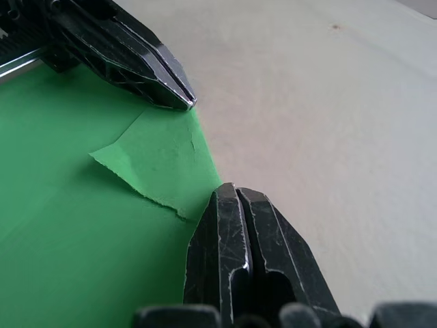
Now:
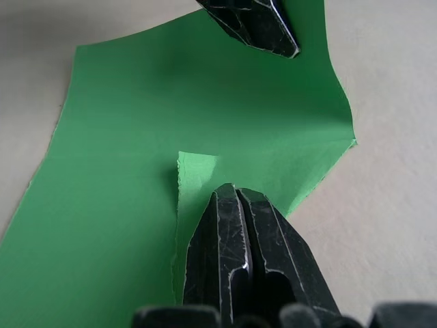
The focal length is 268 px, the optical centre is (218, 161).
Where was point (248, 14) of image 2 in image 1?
moved
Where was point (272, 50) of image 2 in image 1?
moved
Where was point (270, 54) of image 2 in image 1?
moved
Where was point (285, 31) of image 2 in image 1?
moved
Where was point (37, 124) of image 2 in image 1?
out of view
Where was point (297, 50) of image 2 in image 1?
moved
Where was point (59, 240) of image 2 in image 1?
out of view
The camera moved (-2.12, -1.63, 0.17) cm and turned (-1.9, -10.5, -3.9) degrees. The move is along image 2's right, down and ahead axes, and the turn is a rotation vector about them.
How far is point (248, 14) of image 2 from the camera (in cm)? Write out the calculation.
In image 1: it moved, so can't triangulate
Depth: about 10.2 cm
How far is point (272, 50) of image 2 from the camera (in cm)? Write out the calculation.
In image 1: it moved, so can't triangulate
Depth: about 10.6 cm
